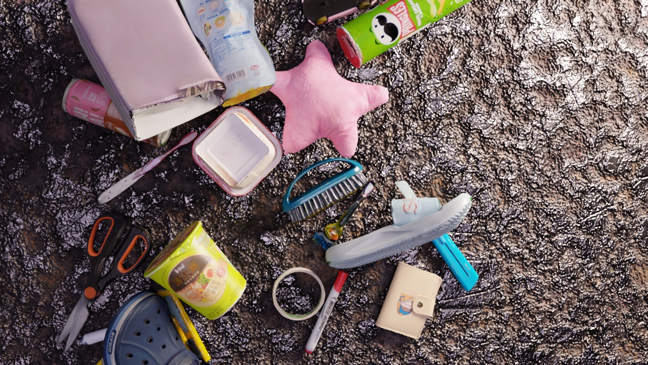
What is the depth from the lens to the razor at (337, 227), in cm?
76.3
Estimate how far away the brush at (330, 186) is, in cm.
73.8
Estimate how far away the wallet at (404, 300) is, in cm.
78.3
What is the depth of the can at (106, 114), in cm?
69.6
